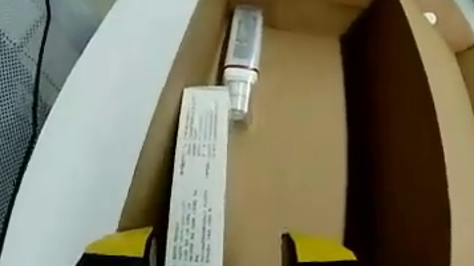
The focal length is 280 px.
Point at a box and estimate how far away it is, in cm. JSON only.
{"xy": [198, 182], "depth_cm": 12.4}
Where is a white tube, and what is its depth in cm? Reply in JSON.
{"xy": [248, 20], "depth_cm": 24.8}
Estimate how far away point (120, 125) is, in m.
0.227
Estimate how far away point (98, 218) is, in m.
0.184
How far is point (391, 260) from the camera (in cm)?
12.8
